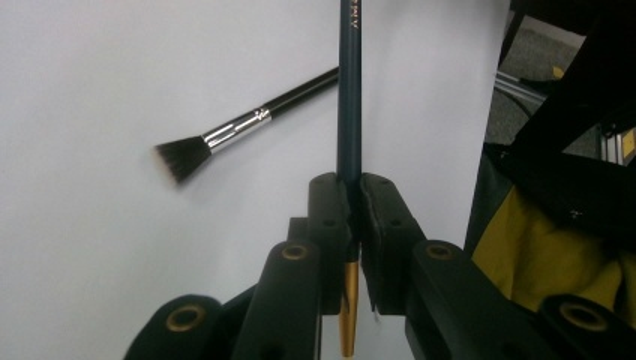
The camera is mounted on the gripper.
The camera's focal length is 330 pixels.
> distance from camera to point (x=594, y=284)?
24.3 centimetres
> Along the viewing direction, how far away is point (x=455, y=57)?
27.8 centimetres
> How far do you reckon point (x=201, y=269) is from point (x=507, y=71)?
114.9 centimetres
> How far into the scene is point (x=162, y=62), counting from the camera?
22.6 centimetres
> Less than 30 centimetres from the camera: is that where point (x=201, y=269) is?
Yep
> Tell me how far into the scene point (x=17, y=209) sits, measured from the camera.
17.5 centimetres
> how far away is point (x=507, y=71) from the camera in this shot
102.5 centimetres
